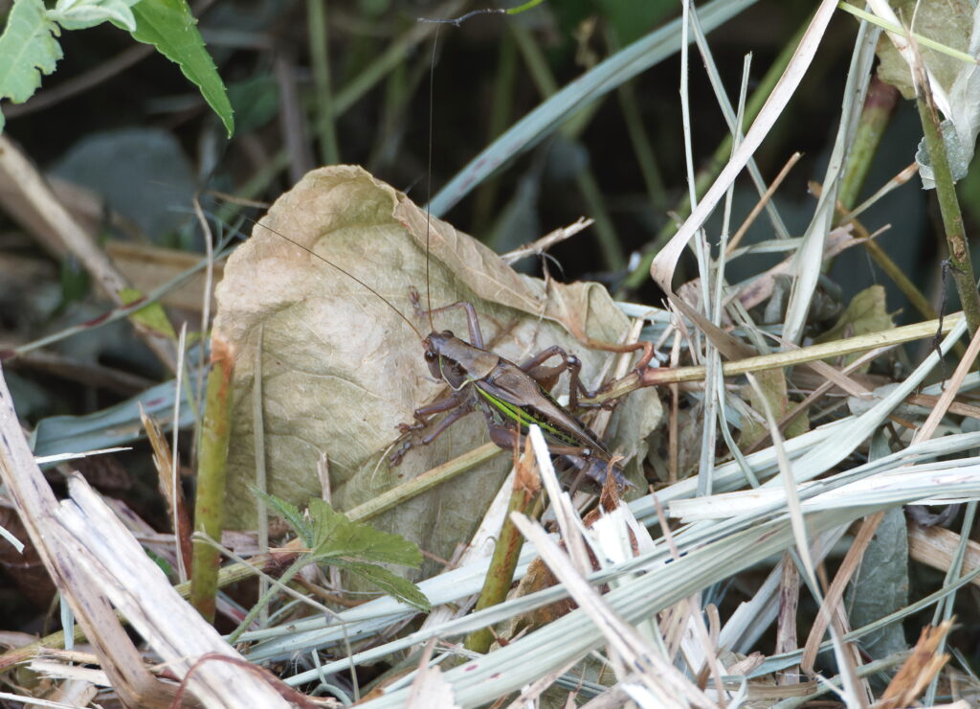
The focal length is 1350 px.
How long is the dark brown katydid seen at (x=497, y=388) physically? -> Roughly 0.056 m.
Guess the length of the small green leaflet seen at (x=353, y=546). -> Roughly 0.021 m.
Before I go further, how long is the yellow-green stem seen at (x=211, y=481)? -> Roughly 0.028 m.
